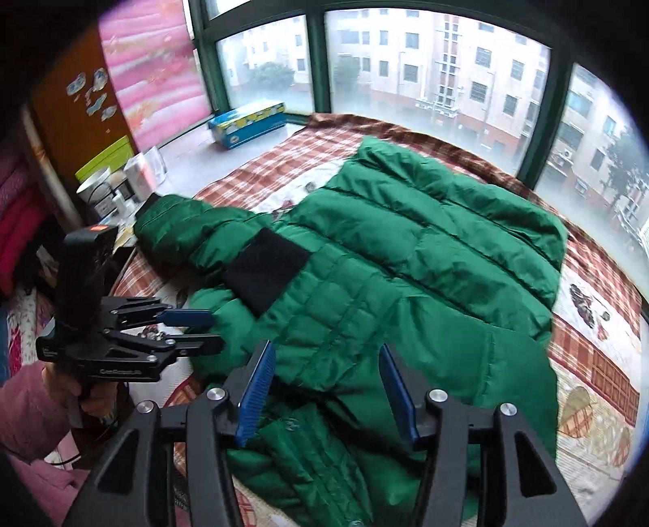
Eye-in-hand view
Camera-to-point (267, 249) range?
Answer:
~268 mm.
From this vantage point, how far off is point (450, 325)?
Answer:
~201 mm.
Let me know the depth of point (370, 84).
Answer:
~498 mm.
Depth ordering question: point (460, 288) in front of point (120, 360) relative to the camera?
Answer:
No.
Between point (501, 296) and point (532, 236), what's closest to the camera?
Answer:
Point (501, 296).
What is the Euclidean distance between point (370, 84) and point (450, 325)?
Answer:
~627 mm.
